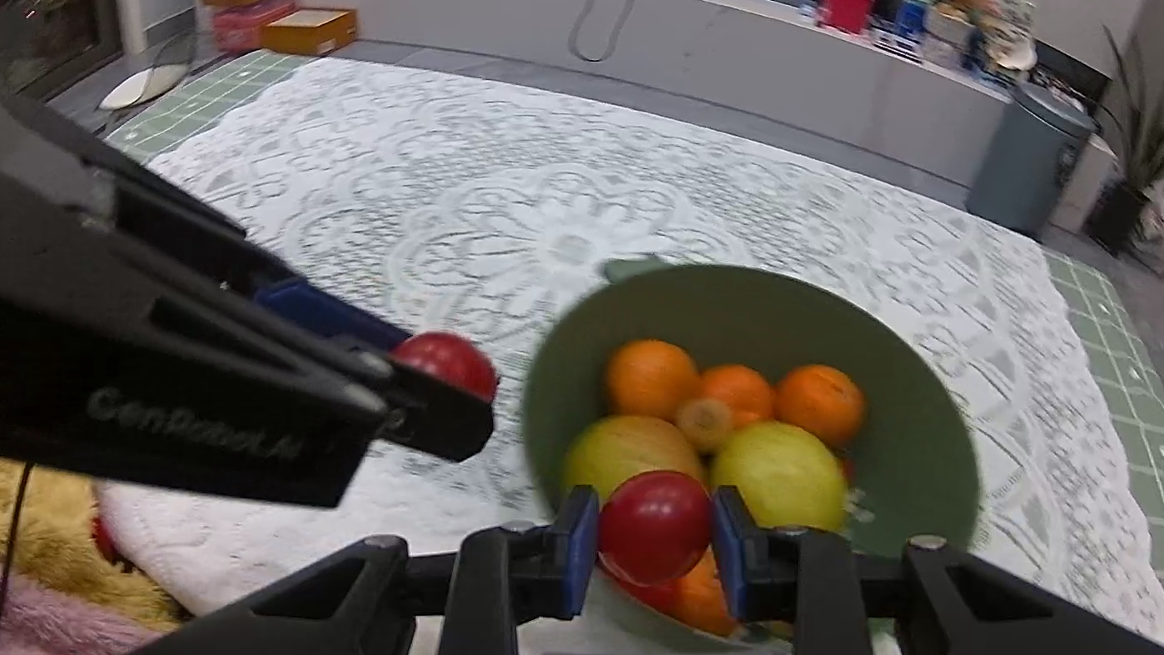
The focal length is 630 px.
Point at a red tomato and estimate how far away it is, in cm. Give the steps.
Position in the image: (654, 530)
Endpoints: (653, 471), (656, 584)
Apparent size = √((656 - 653)² + (584 - 471)²) = 113 px
Actual size ≈ 2.8 cm
Depth = focal length · actual size / apparent size = 630 · 2.8 / 113 = 15.6 cm
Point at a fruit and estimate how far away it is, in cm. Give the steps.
Position in the image: (788, 477)
Endpoints: (712, 470), (843, 479)
Apparent size = √((843 - 712)² + (479 - 470)²) = 131 px
Actual size ≈ 5.8 cm
Depth = focal length · actual size / apparent size = 630 · 5.8 / 131 = 27.9 cm
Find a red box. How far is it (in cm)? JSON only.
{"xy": [843, 7], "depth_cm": 156.7}
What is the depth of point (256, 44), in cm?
168.3
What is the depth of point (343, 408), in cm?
8.6
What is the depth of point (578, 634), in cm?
25.2
